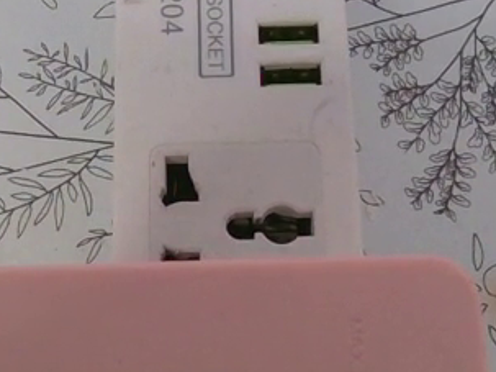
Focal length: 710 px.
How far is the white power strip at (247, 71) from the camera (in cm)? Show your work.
Actual span ≈ 4.8 cm
Edge pixels: (116, 75), (347, 68)
Apparent span = sqrt((347 - 116)^2 + (75 - 68)^2) = 231 px
Depth = focal length * actual span / apparent span = 710 * 4.8 / 231 = 14.8 cm
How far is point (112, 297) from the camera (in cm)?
7.4
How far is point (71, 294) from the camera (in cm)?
7.5
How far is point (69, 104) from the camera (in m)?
0.18
